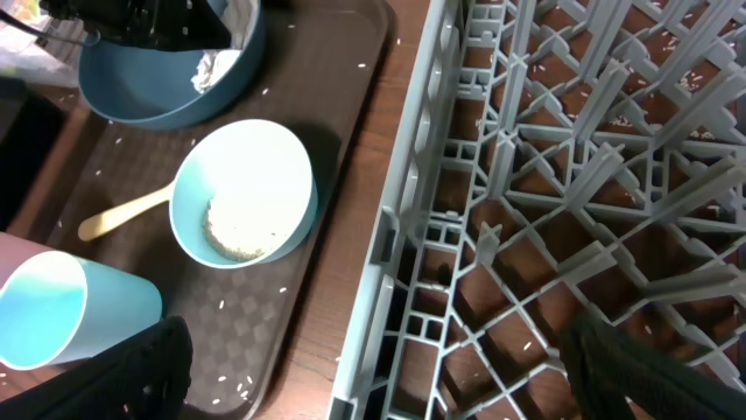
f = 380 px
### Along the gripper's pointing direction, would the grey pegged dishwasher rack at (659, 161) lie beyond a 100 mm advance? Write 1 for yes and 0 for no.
1

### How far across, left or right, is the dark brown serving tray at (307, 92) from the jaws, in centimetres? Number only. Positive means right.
-6.1

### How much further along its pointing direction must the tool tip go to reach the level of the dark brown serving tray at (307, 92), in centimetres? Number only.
30.1

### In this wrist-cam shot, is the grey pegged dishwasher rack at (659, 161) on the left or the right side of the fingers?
right

